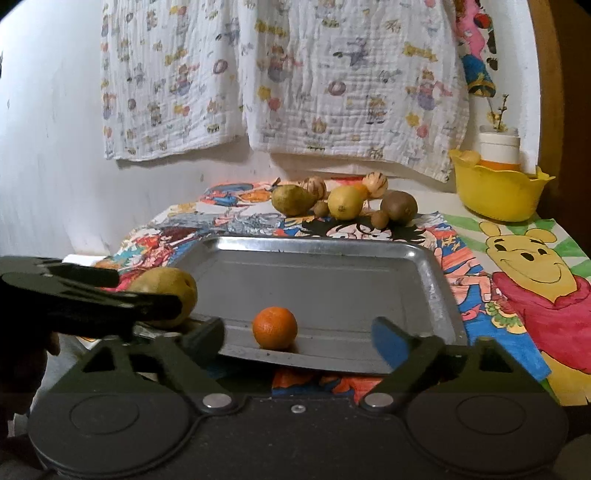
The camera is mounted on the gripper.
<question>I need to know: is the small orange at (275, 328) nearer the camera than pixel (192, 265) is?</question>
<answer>Yes</answer>
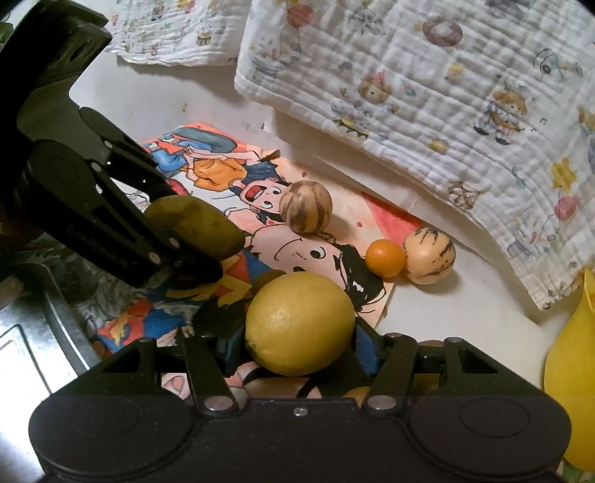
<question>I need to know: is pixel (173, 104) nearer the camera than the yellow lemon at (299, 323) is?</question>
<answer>No</answer>
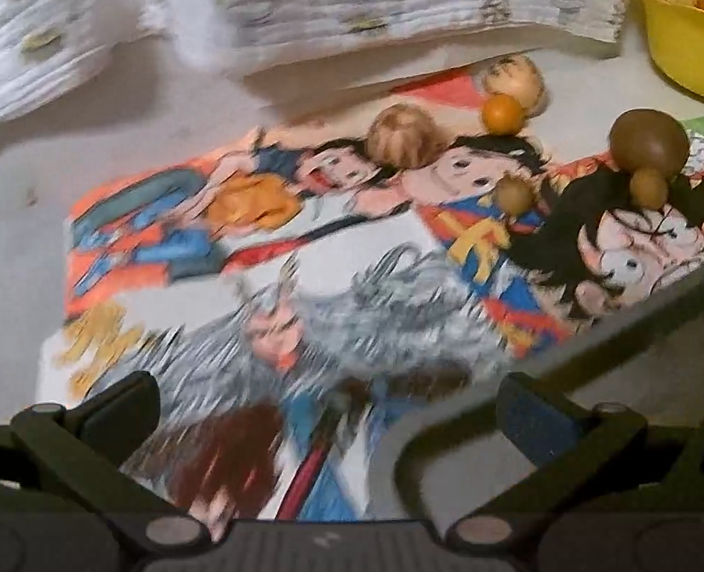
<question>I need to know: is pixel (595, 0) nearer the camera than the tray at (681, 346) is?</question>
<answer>No</answer>
